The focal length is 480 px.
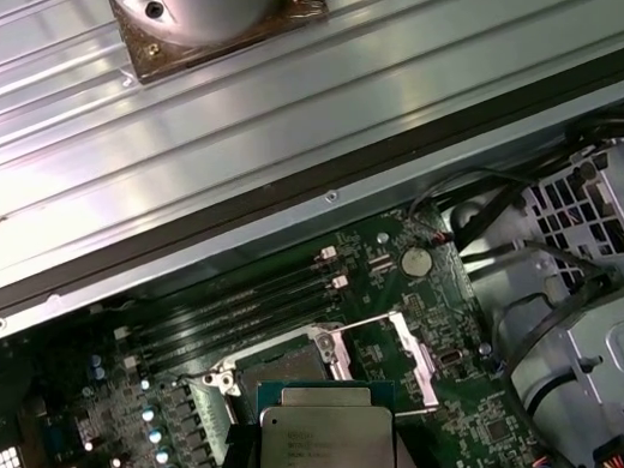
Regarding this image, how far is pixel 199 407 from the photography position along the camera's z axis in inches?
12.41

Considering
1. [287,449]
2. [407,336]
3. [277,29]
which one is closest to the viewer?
[287,449]

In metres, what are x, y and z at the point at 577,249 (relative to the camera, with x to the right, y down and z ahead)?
(0.168, 0.010, 0.306)

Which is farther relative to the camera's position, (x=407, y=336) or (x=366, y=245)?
(x=366, y=245)

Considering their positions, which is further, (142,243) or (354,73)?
(354,73)

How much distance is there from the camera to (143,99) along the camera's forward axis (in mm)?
369

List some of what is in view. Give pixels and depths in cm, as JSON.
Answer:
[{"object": "cpu", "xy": [323, 456], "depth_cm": 14.4}]

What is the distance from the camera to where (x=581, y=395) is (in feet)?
1.087

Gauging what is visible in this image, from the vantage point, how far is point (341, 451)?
14.5 cm

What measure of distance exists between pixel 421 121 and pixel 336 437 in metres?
0.273

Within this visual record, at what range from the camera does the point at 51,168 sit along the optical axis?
36.2 centimetres

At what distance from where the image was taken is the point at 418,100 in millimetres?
366

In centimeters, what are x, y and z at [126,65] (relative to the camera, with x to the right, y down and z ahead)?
(-14.8, -13.4, 37.2)

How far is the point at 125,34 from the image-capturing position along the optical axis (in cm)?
36.6

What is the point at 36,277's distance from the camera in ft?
0.584

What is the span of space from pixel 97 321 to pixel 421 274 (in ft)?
0.742

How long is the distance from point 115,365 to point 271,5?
0.285 meters
